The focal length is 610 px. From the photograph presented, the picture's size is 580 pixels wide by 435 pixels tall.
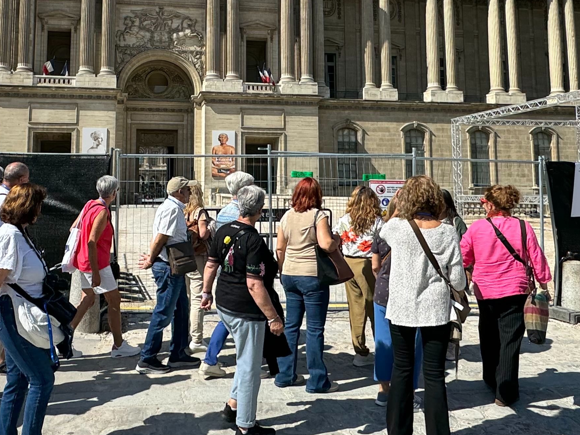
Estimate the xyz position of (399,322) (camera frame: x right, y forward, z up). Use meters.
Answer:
(0.74, 4.56, -0.71)

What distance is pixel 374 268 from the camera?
259 inches

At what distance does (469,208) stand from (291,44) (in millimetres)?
16440

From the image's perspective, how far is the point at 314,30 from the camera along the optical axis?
34.6 metres

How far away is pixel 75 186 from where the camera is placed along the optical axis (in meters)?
8.58

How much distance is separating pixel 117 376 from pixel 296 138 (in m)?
27.3

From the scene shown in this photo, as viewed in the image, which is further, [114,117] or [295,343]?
[114,117]

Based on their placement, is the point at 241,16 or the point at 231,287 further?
the point at 241,16

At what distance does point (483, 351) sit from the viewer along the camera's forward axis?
20.4 ft

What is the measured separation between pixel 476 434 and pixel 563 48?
39.7 m

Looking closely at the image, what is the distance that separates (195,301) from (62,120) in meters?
23.7

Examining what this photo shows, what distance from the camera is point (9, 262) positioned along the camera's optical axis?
12.6 ft

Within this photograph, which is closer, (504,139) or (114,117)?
(114,117)

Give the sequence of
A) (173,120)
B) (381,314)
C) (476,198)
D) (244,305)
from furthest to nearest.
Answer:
(173,120) > (476,198) > (381,314) > (244,305)

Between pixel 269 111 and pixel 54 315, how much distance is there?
29.3 m

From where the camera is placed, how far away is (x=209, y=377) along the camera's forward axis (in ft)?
21.0

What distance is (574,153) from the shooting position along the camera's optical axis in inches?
1581

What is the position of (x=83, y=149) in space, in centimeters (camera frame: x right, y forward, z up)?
(-1031, 2951, 343)

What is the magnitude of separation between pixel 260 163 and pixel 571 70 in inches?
846

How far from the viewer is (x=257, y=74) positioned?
35.6 meters

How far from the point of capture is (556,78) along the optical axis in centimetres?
3922

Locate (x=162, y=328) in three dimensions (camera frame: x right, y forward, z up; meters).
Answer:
(-1.38, 6.65, -1.15)

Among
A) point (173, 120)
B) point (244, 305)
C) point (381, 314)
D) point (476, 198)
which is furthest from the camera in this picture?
point (173, 120)
